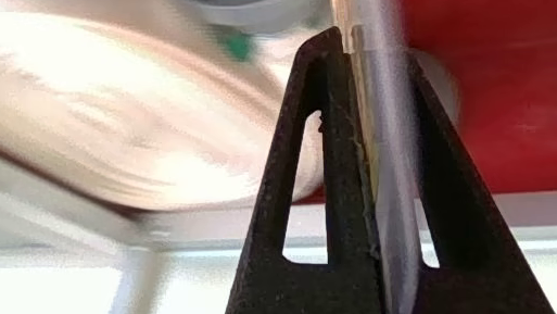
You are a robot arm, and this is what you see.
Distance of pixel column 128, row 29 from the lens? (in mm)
348 millimetres
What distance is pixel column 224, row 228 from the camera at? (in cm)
54.2 centimetres
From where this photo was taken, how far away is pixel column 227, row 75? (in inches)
15.2 inches
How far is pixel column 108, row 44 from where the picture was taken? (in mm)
346 millimetres
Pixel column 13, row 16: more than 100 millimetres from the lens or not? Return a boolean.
true
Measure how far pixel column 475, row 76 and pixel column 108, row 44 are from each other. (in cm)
31.4 centimetres
